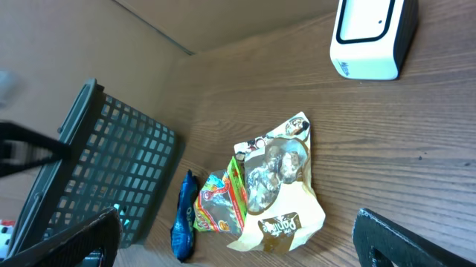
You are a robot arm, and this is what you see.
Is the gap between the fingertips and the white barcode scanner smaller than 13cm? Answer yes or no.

no

